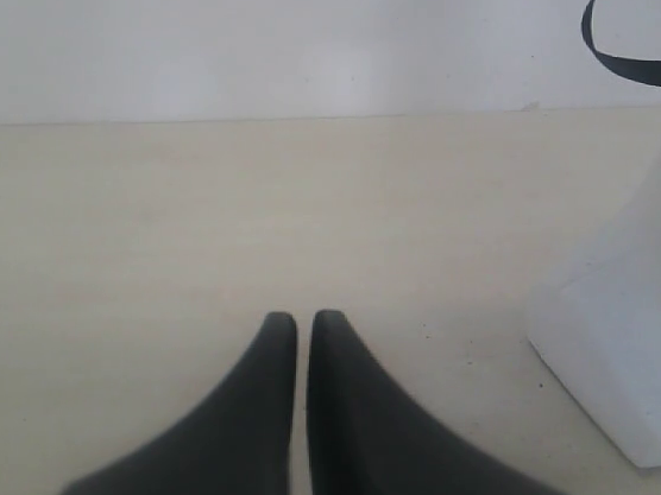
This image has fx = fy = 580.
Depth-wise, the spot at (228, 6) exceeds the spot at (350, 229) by 89 mm.
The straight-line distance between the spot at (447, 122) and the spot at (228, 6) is 211 mm.
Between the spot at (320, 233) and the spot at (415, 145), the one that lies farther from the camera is the spot at (415, 145).
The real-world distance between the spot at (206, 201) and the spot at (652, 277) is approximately 275 mm.
